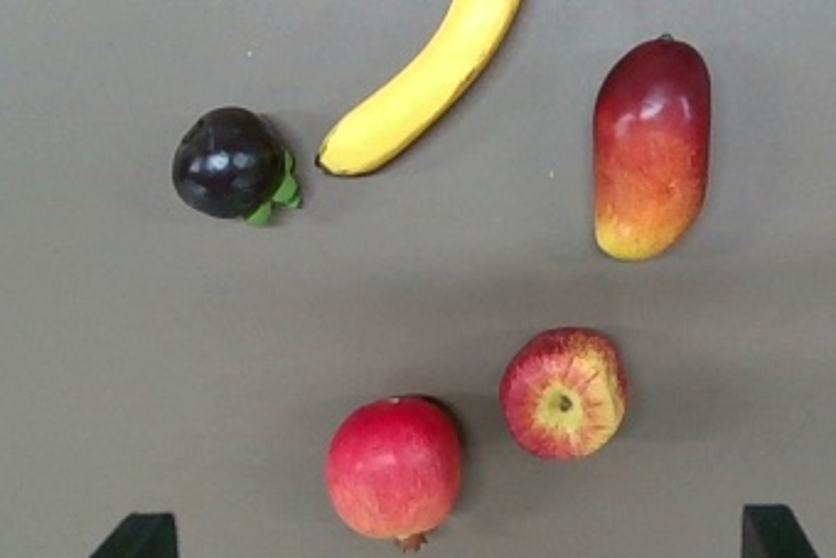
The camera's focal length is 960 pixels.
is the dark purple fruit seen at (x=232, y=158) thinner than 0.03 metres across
Nope

